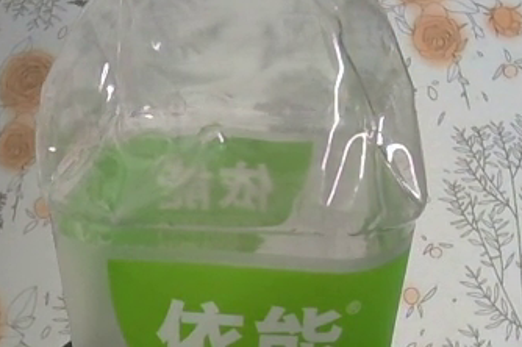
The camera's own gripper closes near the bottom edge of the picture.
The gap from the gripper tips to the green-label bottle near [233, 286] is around 66 mm.
